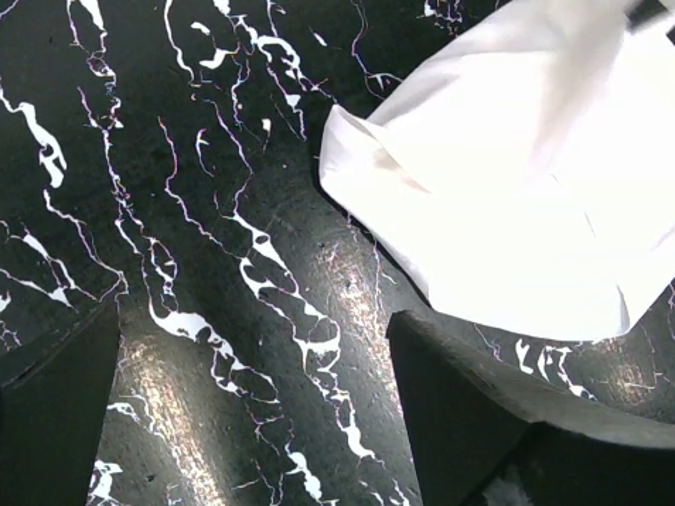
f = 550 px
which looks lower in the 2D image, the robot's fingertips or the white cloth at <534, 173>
the robot's fingertips
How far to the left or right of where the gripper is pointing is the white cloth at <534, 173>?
right 0.158 metres
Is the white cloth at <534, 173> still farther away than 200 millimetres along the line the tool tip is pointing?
no
